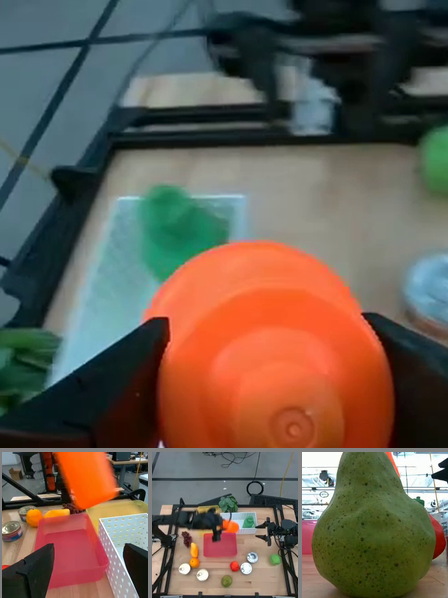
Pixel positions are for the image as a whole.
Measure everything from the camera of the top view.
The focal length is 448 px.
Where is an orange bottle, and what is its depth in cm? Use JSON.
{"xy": [275, 366], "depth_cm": 7.5}
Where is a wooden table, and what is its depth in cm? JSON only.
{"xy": [356, 219], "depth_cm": 53.5}
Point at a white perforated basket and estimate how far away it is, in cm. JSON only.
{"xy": [108, 262], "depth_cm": 45.3}
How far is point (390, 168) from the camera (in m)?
0.564
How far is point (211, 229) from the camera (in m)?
0.405
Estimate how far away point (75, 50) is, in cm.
255.3
